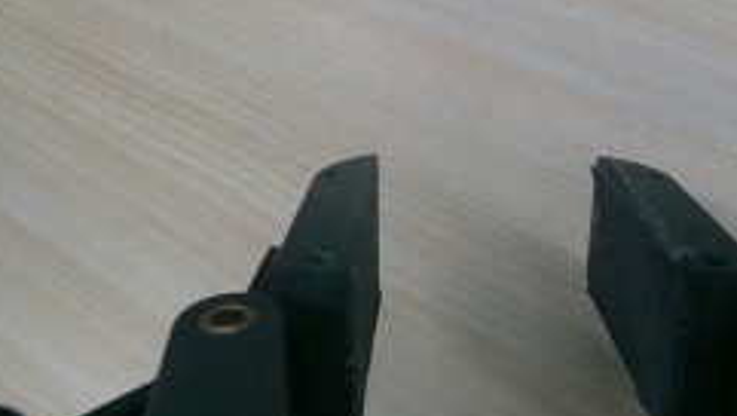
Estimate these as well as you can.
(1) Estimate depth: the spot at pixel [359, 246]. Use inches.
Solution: 3.1 inches
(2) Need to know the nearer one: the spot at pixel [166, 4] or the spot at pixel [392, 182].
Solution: the spot at pixel [392, 182]
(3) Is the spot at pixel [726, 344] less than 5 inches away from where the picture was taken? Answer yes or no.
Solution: yes
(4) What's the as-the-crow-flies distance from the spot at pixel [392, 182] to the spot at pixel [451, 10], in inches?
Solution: 1.7 inches
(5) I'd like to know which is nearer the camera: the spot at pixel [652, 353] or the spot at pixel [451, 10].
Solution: the spot at pixel [652, 353]
